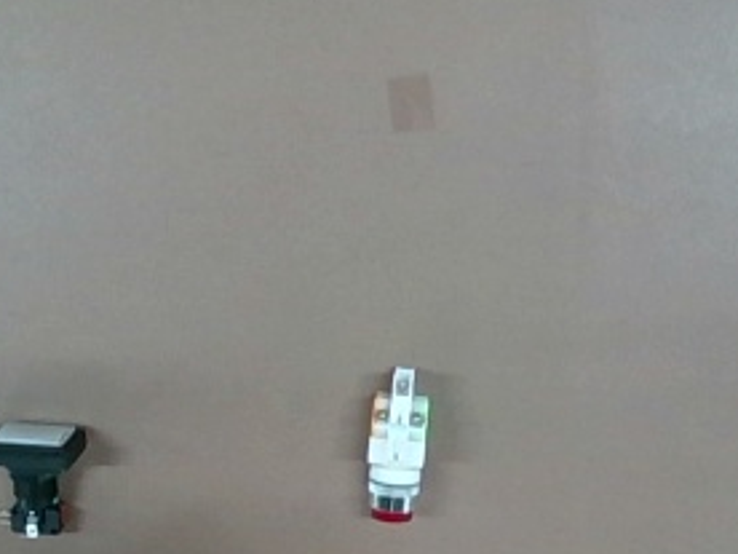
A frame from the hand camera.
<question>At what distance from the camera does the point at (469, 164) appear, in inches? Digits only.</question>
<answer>23</answer>
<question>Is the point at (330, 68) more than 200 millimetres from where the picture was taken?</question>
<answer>yep</answer>
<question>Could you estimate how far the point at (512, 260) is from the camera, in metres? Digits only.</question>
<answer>0.57</answer>
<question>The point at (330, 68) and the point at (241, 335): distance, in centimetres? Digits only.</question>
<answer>16</answer>
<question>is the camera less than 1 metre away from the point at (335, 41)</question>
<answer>yep</answer>
